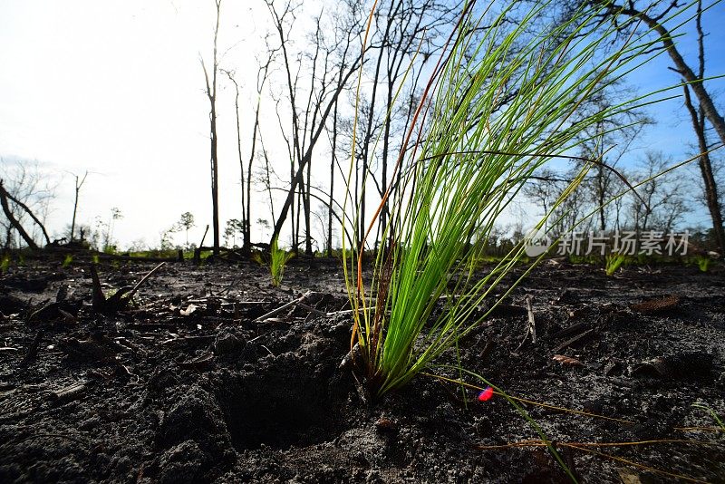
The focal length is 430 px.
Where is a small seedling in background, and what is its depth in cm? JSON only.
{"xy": [277, 262], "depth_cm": 210.5}
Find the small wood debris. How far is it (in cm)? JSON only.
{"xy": [656, 304], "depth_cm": 128.9}
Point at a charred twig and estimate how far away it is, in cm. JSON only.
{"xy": [118, 295], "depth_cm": 125.2}
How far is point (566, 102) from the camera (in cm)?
71.8
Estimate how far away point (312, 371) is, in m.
0.886
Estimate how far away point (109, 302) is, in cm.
123.7
